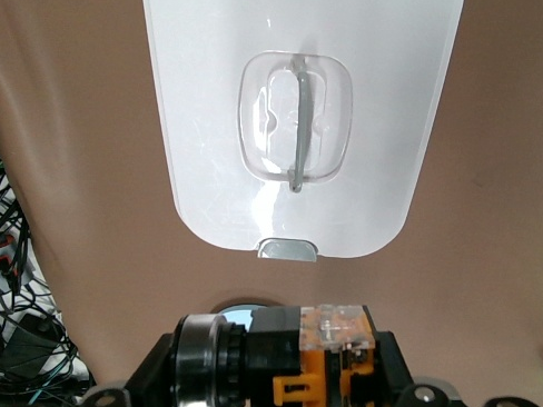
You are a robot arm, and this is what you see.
Q1. From the camera, how far is the spot at <440, 189>? I need it in centimeters.
A1. Roughly 58.4 cm from the viewpoint.

Q2. Find which of the spot at <313, 347> and the box at <203, 36> lies farther from the camera.
A2. The box at <203, 36>, I'd say.

Q3. Let me know the depth of the spot at <81, 231>. I need it in centimeters.
A3. The depth is 71.5 cm.

Q4. Which is more close to camera, the spot at <96, 275> or the spot at <494, 36>?
A4. The closer one is the spot at <494, 36>.

Q5. What's the camera depth reading for the spot at <427, 265>? I need it in centimeters.
A5. Maybe 67.7 cm.

Q6. How far does the camera sit from the spot at <213, 343>? I need it in centimeters.
A6. Estimated at 14.2 cm.

